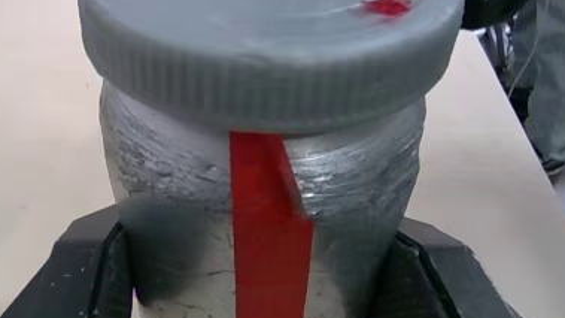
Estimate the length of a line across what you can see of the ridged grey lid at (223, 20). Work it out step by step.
Physical size ~ 4.3 cm
Endpoints: (81, 20), (459, 20)
Size in pixels = 459 - 81 = 378 px
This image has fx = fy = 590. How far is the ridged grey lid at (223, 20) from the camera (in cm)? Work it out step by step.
Depth = focal length * physical size / size in pixels = 590 * 4.3 / 378 = 6.7 cm
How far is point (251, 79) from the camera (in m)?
0.058
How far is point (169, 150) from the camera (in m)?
0.067
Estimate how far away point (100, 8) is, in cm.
6.6
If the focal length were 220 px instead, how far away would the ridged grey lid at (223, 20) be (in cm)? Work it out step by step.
Depth = focal length * physical size / size in pixels = 220 * 4.3 / 378 = 2.5 cm
